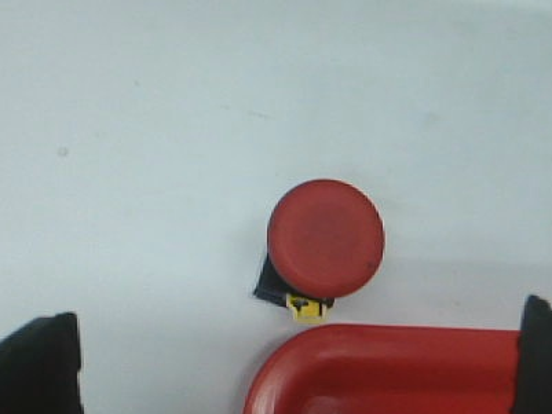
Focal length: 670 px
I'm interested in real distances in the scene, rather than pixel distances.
Q: What's the straight distance from pixel (x=168, y=113) over to pixel (x=413, y=384)? Answer in a sentence.
A: Measured point to point, pixel (x=168, y=113) and pixel (x=413, y=384) are 6.2 inches apart.
Q: Range to pixel (x=258, y=216)? Answer in a sentence.
A: Pixel (x=258, y=216) appears at a camera distance of 11.7 inches.
Q: Could you estimate how far pixel (x=190, y=18) is from the camera? Answer in a sentence.
A: The distance from the camera to pixel (x=190, y=18) comes out to 12.4 inches.
Q: how far is pixel (x=225, y=193) from pixel (x=241, y=268) in real life
Answer in a sentence.
A: The actual distance between pixel (x=241, y=268) and pixel (x=225, y=193) is close to 1.4 inches.
Q: What distance separates pixel (x=168, y=113) from the camera? Answer in a sentence.
A: In camera coordinates, pixel (x=168, y=113) has a depth of 11.9 inches.
Q: Pixel (x=470, y=413): less than 7.9 inches from camera?
A: no
